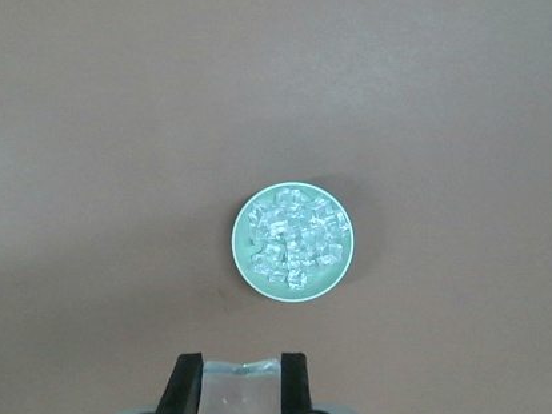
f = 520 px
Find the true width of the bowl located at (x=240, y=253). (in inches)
Around 5.4 in.

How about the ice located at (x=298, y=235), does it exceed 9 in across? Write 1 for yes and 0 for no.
0

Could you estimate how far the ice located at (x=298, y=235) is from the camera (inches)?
Around 23.1 in.

